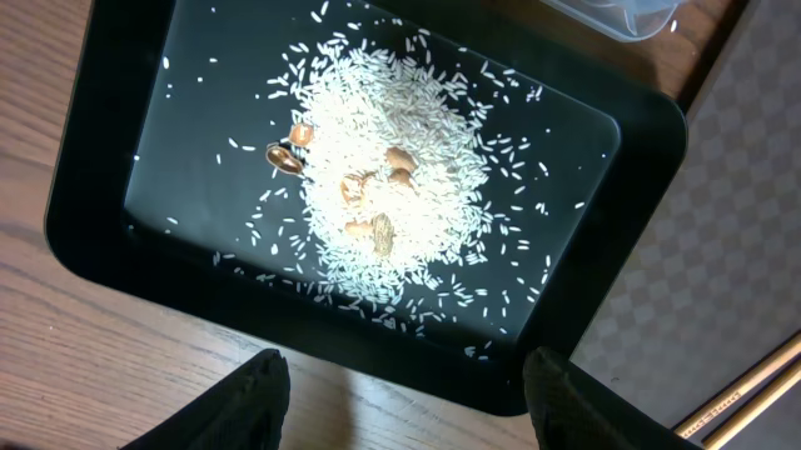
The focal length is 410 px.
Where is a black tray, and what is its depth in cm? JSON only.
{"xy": [605, 130], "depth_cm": 22.7}
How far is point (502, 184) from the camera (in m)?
0.232
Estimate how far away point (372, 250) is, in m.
0.235
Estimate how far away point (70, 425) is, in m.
0.263
